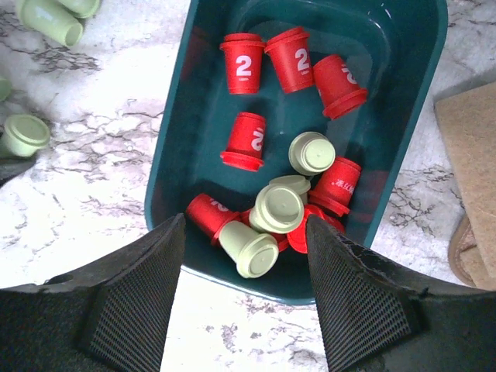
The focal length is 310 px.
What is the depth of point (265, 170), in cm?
27.3
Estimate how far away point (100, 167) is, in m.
0.295
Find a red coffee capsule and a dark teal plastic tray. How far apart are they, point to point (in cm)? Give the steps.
Red coffee capsule: at (242, 154), depth ≈ 23.9 cm
Dark teal plastic tray: at (390, 40), depth ≈ 24.1 cm
Offset across the image ≈ 15.0 cm
Depth offset = 24.1 − 23.9 = 0.2 cm
Total distance = √(offset across the image² + depth offset²) = √(15.0² + 0.2²) = 15.0 cm
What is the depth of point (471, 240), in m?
0.257
